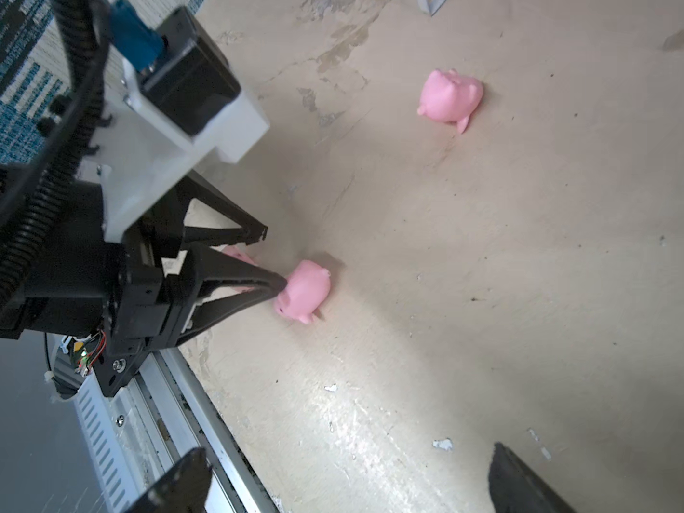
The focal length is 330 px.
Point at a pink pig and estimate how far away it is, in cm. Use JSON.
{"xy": [452, 93], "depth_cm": 20.8}
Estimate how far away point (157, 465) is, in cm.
28.0
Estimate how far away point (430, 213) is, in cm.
23.1
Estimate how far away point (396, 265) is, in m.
0.232
